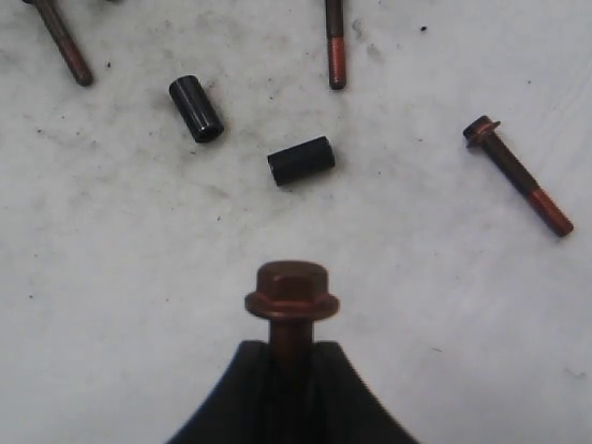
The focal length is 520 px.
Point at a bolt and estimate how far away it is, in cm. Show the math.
Position in the image: (481, 134)
Endpoints: (473, 123), (571, 223)
Apparent size = √((571 - 473)² + (223 - 123)²) = 140 px
True size ≈ 7.2 cm
Distance from the camera = focal length × true size / apparent size = 520 × 7.2 / 140 = 26.7 cm
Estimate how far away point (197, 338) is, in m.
0.280
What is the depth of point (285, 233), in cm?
28.8
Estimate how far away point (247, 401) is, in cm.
8.9
